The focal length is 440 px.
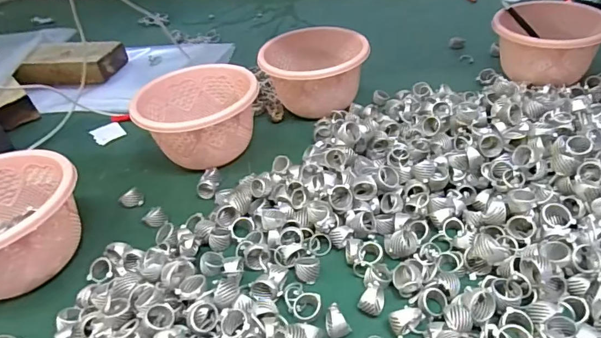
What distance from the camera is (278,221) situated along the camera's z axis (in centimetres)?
43.0

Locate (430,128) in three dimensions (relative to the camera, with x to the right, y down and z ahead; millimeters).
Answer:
(148, -46, 487)

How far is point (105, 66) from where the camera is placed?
0.808 m

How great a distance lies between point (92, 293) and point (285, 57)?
1.311ft

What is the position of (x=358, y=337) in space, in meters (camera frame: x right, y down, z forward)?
(0.047, 0.134, 0.351)

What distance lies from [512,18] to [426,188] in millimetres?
359

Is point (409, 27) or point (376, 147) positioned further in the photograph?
point (409, 27)

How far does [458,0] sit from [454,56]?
268 mm

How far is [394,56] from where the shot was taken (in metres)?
0.751

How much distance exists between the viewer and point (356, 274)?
1.302 ft

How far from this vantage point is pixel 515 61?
0.588 m

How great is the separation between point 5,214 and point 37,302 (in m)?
0.128

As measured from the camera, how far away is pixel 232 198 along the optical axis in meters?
0.471

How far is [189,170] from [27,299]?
8.27 inches

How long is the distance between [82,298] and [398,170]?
0.321m

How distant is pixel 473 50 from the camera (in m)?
0.722

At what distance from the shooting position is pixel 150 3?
42.42 inches

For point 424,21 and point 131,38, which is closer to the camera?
point 424,21

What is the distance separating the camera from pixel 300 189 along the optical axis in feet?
1.519

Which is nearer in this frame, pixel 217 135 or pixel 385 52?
pixel 217 135

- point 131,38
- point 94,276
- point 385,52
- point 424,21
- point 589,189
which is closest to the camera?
point 589,189

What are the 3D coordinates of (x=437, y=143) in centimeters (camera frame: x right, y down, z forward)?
(14.5, -2.7, 45.2)

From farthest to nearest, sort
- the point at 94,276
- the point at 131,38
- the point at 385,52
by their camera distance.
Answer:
the point at 131,38, the point at 385,52, the point at 94,276
